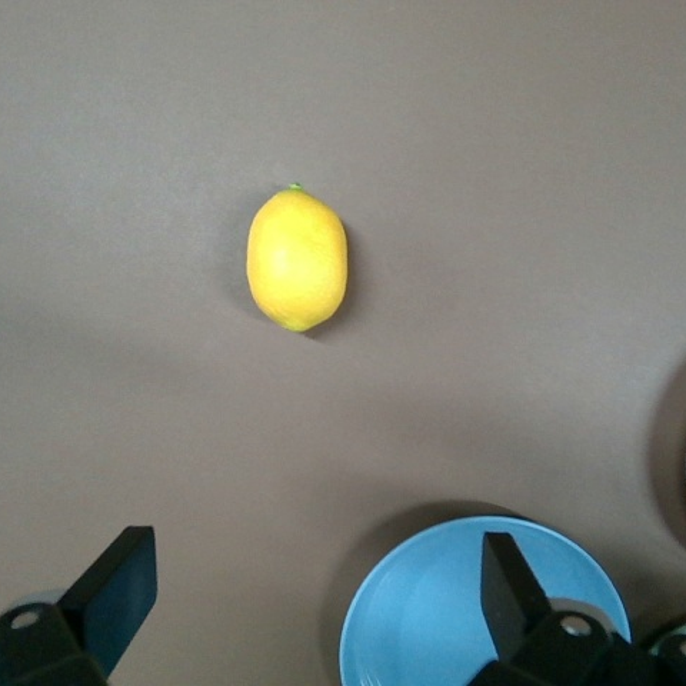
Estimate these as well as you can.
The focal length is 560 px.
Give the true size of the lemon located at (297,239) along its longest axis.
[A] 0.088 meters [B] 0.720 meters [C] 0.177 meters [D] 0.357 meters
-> [A]
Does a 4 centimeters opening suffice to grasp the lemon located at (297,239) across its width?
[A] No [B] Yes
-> [A]
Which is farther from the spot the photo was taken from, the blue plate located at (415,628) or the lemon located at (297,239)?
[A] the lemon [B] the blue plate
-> [B]
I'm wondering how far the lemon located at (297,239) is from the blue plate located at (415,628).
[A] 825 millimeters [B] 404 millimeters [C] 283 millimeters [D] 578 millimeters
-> [C]
